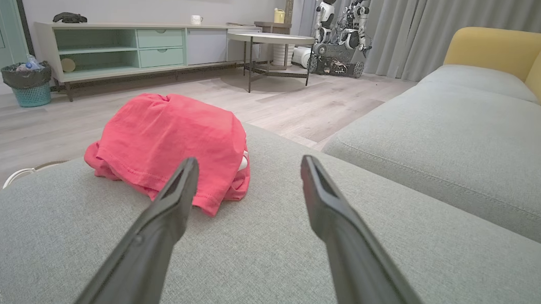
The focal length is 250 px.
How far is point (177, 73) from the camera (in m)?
2.515
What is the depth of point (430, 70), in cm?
304.0
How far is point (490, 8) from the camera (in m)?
2.523
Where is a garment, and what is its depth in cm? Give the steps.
Position in the image: (164, 129)
Opposite edges: (105, 126), (249, 175)
Span in the image = √((249 - 105)² + (175 - 126)²) = 152 px
Real span ≈ 21.5 cm
Distance from the camera = focal length · real span / span in the image = 250 · 21.5 / 152 = 35.4 cm
